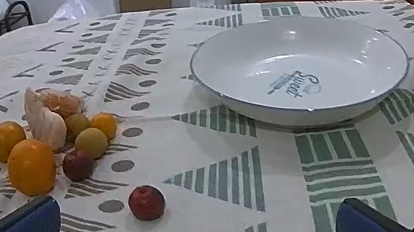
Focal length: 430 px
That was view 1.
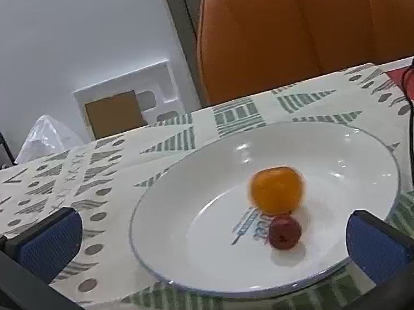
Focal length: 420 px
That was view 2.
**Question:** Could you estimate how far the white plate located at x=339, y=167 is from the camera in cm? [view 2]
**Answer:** 33.0

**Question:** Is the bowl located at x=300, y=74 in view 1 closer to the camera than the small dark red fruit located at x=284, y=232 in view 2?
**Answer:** no

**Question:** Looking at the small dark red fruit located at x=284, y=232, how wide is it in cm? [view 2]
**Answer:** 2.4

